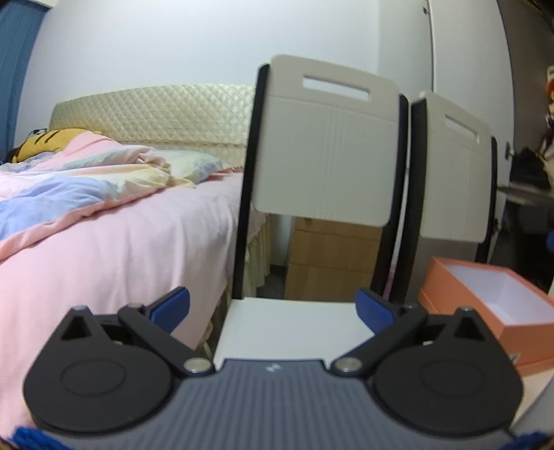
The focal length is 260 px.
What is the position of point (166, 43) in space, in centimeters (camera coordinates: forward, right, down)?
(120.3, -69.5, -120.0)

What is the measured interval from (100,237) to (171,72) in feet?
4.711

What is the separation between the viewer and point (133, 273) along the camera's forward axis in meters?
0.251

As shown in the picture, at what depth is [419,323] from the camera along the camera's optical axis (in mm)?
77

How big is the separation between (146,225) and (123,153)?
0.443 metres

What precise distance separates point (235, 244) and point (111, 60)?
5.839ft

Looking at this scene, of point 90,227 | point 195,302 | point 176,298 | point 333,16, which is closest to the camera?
point 176,298

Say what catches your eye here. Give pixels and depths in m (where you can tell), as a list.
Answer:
- bed (104, 249): 0.248 m
- crumpled blanket (80, 180): 0.333 m
- small pale logo (273, 369): 0.058 m
- open orange box (492, 301)

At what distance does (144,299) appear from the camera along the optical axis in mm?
239

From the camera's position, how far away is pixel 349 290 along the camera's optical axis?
1070 mm

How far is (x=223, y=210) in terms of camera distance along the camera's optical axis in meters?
0.583

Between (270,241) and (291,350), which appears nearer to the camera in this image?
(291,350)

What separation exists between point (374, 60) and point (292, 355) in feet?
4.975

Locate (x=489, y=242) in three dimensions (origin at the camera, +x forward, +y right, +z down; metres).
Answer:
(0.531, 0.605, 0.035)

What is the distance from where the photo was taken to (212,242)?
449mm

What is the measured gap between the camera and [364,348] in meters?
0.067

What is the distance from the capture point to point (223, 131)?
4.016ft

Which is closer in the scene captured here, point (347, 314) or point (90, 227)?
point (90, 227)
